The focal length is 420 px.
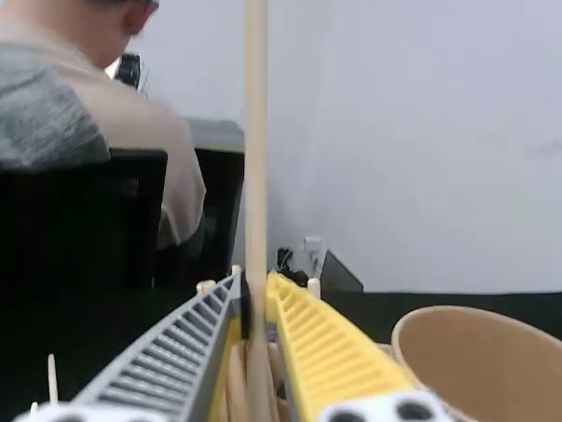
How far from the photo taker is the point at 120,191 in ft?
1.537

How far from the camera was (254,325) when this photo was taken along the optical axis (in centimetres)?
13.0

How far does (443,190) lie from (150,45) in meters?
1.178

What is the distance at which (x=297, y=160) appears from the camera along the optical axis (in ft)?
5.257

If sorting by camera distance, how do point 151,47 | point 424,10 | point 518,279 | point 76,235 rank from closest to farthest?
point 76,235 → point 518,279 → point 424,10 → point 151,47

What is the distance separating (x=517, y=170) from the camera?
0.822m

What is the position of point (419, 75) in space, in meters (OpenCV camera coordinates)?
(0.344, -0.335, 1.058)

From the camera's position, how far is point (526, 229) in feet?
2.640

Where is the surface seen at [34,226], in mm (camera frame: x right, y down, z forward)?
(-244, 16, 419)

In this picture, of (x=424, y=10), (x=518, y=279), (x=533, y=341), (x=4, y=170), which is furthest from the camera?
(x=424, y=10)

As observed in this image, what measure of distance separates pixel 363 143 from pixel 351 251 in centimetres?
33.5

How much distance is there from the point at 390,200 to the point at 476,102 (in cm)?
34.2

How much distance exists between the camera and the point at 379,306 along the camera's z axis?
549 mm

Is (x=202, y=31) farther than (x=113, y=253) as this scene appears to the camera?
Yes

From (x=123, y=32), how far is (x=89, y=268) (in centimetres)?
30.5

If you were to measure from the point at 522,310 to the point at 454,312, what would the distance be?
0.516 meters

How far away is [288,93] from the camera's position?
5.257ft

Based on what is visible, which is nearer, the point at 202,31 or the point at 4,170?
the point at 4,170

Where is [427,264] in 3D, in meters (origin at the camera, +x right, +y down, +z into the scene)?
(0.350, 0.127, 1.026)

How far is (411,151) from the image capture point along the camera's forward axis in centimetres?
108.2

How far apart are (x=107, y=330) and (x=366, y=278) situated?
3.066 feet

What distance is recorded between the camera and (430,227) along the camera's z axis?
102.0 centimetres

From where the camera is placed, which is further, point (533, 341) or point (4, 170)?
point (4, 170)
